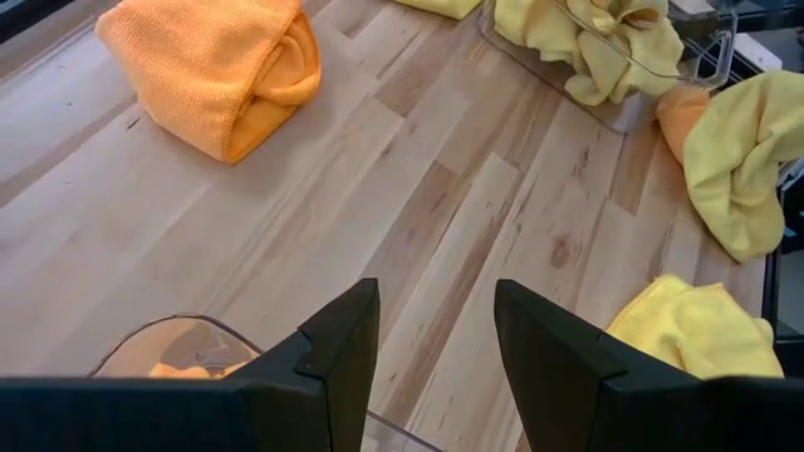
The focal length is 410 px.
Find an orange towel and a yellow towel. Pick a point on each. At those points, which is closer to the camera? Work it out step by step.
Orange towel: at (216, 57), depth: about 30.4 cm
Yellow towel: at (685, 324), depth: about 35.5 cm
Comparison: 30.4 < 35.5
Answer: orange towel
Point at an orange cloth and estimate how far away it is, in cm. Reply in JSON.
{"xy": [682, 106], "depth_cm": 48.3}
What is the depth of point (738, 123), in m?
0.43
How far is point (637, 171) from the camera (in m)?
0.47
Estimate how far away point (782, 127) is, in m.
0.40
